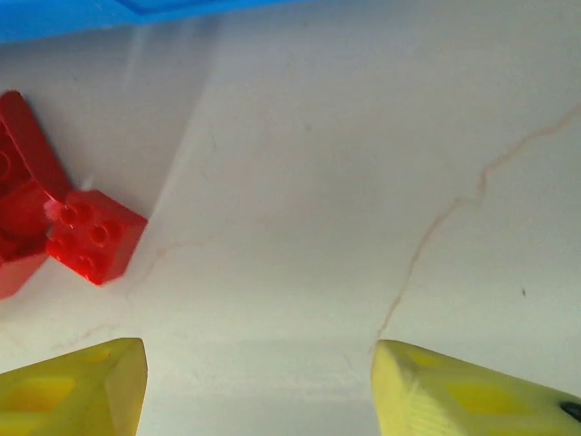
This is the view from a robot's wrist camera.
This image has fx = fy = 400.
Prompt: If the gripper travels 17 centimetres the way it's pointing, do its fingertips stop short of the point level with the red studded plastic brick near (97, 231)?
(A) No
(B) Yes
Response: A

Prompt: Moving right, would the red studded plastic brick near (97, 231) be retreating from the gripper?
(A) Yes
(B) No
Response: B

